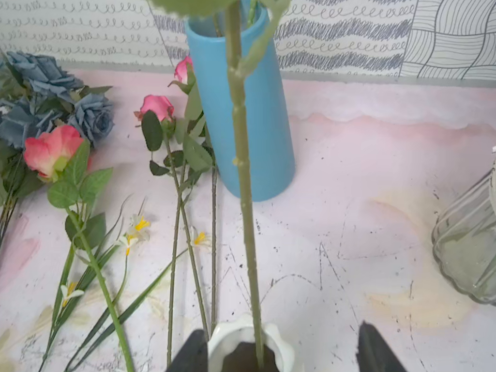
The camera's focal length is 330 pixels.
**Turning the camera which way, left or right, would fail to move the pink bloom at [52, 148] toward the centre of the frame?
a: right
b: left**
a

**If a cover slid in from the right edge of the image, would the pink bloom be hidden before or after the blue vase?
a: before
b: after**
b

